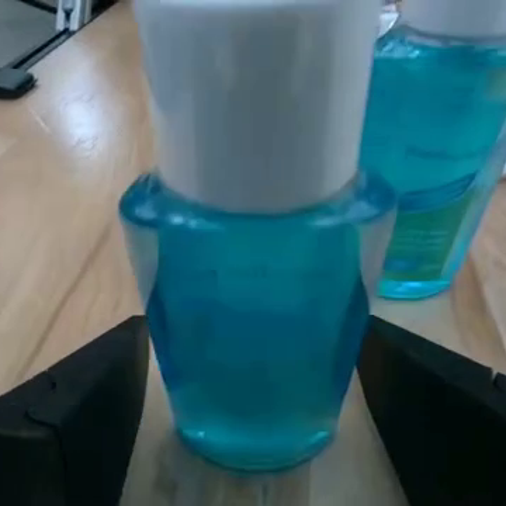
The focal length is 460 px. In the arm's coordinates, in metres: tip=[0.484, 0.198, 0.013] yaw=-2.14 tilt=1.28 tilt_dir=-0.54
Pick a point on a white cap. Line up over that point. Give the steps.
White cap: pixel (256, 113)
Spot straight below the gripper: (252, 358)
Gap right in the image ≈ 0.001 m
Gap up in the image ≈ -0.026 m (measured in the arm's xy plane; from this camera angle, the point appears above the landing spot)
Image right, in the arm's axes = (cos(yaw), sin(yaw)) = (cos(-2.14), sin(-2.14)) = (-0.539, -0.842)
Image up, in the arm's axes = (-sin(yaw), cos(yaw)) = (0.842, -0.539)
Move = gap right * image right + gap up * image up = 0.001 * (-0.539, -0.842) + (-0.026) * (0.842, -0.539) = (-0.022, 0.013) m
New position = tip + move = (0.484, 0.198) + (-0.022, 0.013) = (0.462, 0.211) m
Length of the move = sqrt((-0.022)^2 + 0.013^2) = 0.026 m
Already lined up (within 0.02 m)? 0.026 >= 0.02, so no
